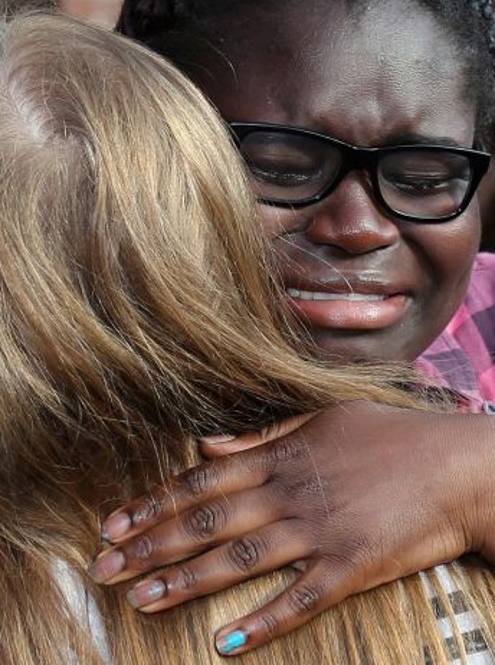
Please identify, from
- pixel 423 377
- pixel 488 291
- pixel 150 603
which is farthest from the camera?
pixel 488 291

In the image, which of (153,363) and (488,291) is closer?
(153,363)

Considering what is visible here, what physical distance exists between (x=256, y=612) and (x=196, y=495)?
0.10m

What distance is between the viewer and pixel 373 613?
4.26ft

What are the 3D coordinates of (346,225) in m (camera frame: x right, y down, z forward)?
(0.09, -0.09, 1.56)

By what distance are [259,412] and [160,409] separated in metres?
0.09

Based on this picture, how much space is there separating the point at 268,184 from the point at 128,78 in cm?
25

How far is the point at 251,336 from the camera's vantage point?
4.39 ft

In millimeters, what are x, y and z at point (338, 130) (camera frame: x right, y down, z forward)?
(78, -173, 1547)

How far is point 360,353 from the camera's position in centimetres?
160

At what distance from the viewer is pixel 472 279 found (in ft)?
6.14

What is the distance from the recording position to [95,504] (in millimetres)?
1329

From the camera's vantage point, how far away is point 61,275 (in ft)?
4.16

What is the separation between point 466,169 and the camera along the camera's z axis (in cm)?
161

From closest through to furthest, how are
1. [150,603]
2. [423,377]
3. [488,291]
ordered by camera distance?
[150,603] < [423,377] < [488,291]

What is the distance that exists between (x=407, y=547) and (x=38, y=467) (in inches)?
11.0

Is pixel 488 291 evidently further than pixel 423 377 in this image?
Yes

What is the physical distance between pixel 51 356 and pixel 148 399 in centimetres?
8

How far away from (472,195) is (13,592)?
23.3 inches

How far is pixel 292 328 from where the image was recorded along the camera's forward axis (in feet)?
4.65

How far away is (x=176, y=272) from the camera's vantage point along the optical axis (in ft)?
4.20

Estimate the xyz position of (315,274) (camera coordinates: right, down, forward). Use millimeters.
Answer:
(60, -51, 1565)

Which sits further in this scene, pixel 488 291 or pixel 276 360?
pixel 488 291
